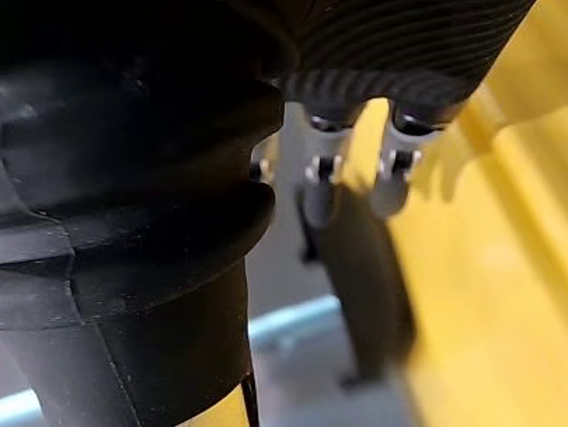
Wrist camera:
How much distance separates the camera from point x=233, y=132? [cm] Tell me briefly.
Point x=233, y=132 is at a depth of 6.4 cm.
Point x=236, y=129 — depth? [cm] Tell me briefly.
The range from the camera to point x=236, y=129 is 6.4 cm.
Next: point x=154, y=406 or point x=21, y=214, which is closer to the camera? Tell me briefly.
Depth-wise, of point x=154, y=406 and point x=21, y=214, the nearer is point x=21, y=214.
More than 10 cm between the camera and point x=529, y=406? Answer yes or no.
yes
